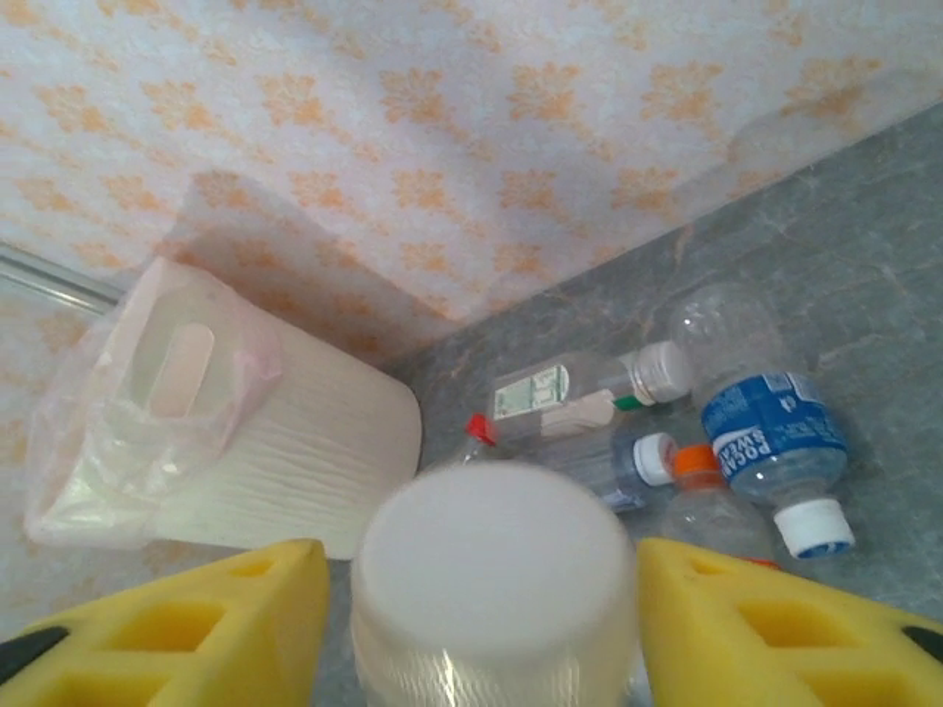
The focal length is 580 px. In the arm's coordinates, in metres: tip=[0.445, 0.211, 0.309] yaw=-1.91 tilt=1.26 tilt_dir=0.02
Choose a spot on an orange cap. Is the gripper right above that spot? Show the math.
Orange cap: pixel (693, 460)
Going straight down, the gripper lands: right of the image
Gap right in the image ≈ -0.078 m
Gap up in the image ≈ 0.126 m
Image right, in the arm's axes = (cos(yaw), sin(yaw)) = (cos(-1.91), sin(-1.91)) = (-0.333, -0.943)
Image up, in the arm's axes = (-sin(yaw), cos(yaw)) = (0.943, -0.333)
Move = gap right * image right + gap up * image up = -0.078 * (-0.333, -0.943) + 0.126 * (0.943, -0.333) = (0.145, 0.032) m
Goal = tip + move = (0.445, 0.211) + (0.145, 0.032) = (0.590, 0.243) m
Distance to move = sqrt(0.145^2 + 0.032^2) = 0.148 m
Lined up (within 0.02 m)? 0.148 >= 0.02, so no
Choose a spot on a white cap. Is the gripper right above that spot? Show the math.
White cap: pixel (814, 526)
Going straight down, the gripper lands: right of the image
Gap right in the image ≈ -0.023 m
Gap up in the image ≈ 0.069 m
Image right, in the arm's axes = (cos(yaw), sin(yaw)) = (cos(-1.91), sin(-1.91)) = (-0.333, -0.943)
Image up, in the arm's axes = (-sin(yaw), cos(yaw)) = (0.943, -0.333)
Move = gap right * image right + gap up * image up = -0.023 * (-0.333, -0.943) + 0.069 * (0.943, -0.333) = (0.073, -0.001) m
Goal = tip + move = (0.445, 0.211) + (0.073, -0.001) = (0.518, 0.210) m
Distance to move = sqrt(0.073^2 + (-0.001)^2) = 0.073 m
Lined up (within 0.02 m)? 0.073 >= 0.02, so no
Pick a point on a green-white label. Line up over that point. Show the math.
Green-white label: pixel (545, 389)
Going straight down, the gripper lands: right of the image
Gap right in the image ≈ -0.167 m
Gap up in the image ≈ 0.209 m
Image right, in the arm's axes = (cos(yaw), sin(yaw)) = (cos(-1.91), sin(-1.91)) = (-0.333, -0.943)
Image up, in the arm's axes = (-sin(yaw), cos(yaw)) = (0.943, -0.333)
Move = gap right * image right + gap up * image up = -0.167 * (-0.333, -0.943) + 0.209 * (0.943, -0.333) = (0.253, 0.088) m
Goal = tip + move = (0.445, 0.211) + (0.253, 0.088) = (0.698, 0.299) m
Distance to move = sqrt(0.253^2 + 0.088^2) = 0.268 m
Lined up already (within 0.02 m)? 0.268 >= 0.02, so no
